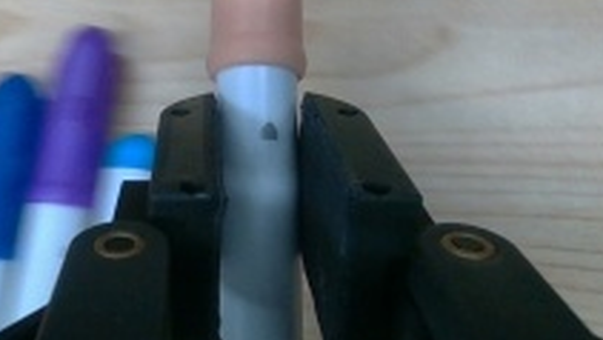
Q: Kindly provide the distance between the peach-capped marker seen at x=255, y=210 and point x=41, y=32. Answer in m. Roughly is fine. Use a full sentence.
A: As the crow flies, the peach-capped marker seen at x=255, y=210 to point x=41, y=32 is 0.11 meters.
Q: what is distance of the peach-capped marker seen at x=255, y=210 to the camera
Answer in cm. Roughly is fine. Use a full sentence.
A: The camera sees the peach-capped marker seen at x=255, y=210 at a depth of 9 centimeters.
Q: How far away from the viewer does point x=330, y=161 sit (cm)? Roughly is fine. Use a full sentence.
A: The camera is separated from point x=330, y=161 by 8 centimeters.
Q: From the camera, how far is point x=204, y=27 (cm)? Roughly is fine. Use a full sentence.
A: The depth of point x=204, y=27 is 16 centimeters.
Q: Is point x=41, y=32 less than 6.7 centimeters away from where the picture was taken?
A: no
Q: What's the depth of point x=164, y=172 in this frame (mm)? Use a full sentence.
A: The estimated depth of point x=164, y=172 from the camera is 80 millimeters.
